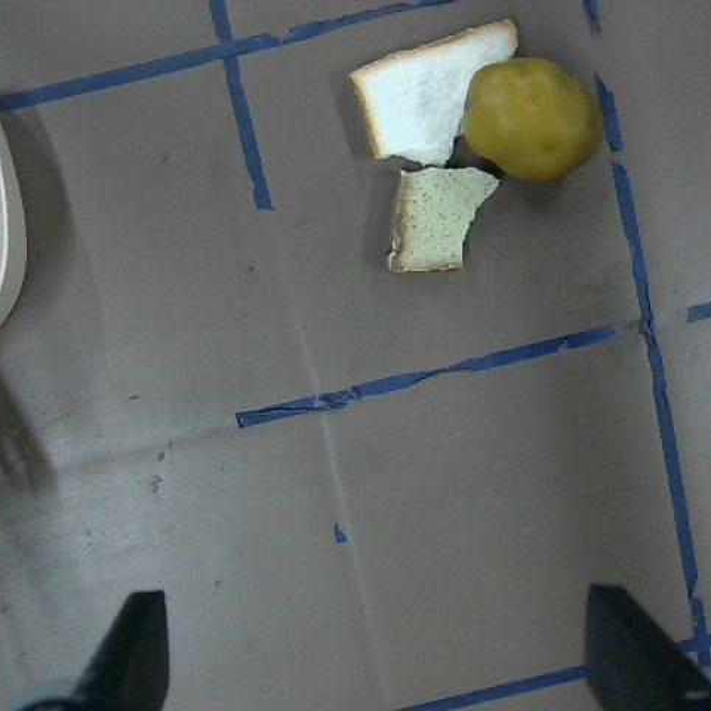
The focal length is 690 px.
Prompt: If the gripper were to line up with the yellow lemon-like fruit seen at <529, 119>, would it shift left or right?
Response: right

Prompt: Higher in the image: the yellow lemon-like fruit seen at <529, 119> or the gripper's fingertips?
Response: the yellow lemon-like fruit seen at <529, 119>

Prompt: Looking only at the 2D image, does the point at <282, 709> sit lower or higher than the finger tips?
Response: lower

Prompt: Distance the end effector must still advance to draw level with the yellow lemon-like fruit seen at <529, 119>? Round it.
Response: 0.27 metres

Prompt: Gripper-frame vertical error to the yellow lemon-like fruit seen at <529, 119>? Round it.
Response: up 0.17 metres

